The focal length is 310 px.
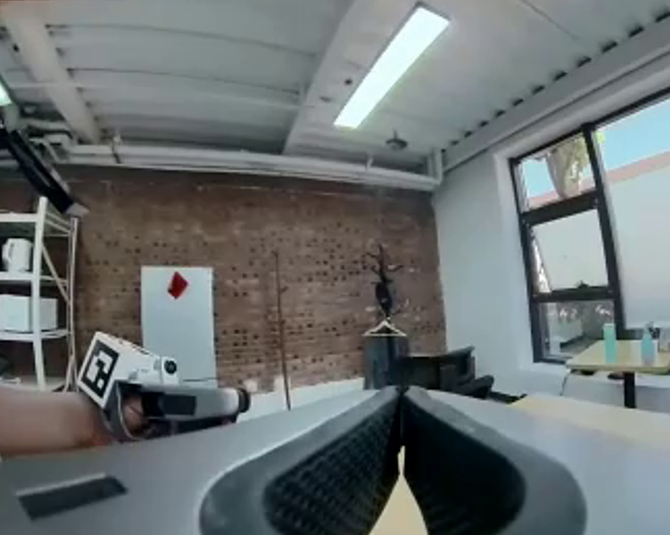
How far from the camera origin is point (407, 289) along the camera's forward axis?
12.416ft

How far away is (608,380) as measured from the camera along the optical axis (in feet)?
5.950

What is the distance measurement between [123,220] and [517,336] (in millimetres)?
4059

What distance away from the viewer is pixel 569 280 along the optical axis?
2483 mm

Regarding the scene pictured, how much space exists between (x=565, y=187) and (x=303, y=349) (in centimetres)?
314.0

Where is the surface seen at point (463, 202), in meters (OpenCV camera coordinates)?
(1.516, -0.775, 3.446)

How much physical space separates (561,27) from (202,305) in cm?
335.4

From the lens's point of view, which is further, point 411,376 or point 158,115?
point 158,115

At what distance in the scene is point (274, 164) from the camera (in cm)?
292.7

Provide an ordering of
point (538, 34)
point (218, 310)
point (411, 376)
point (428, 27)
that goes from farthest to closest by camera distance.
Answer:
1. point (218, 310)
2. point (538, 34)
3. point (428, 27)
4. point (411, 376)

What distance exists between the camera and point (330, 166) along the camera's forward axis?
307.3cm

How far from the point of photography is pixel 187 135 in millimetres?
3079

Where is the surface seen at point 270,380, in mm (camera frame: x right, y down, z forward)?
(-669, 1141, 3174)

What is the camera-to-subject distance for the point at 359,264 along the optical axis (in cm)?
361.9

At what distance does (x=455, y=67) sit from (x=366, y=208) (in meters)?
1.971

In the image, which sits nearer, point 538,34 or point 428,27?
point 428,27

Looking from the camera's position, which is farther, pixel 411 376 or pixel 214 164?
pixel 214 164

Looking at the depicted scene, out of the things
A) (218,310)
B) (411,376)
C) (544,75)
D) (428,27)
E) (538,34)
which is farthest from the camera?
(218,310)

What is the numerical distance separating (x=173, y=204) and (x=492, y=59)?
124.53 inches

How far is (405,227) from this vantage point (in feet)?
12.697

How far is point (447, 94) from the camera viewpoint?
238.2 centimetres

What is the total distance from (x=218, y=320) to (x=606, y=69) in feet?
13.311

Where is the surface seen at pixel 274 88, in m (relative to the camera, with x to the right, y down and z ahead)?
(-0.547, -1.461, 2.384)
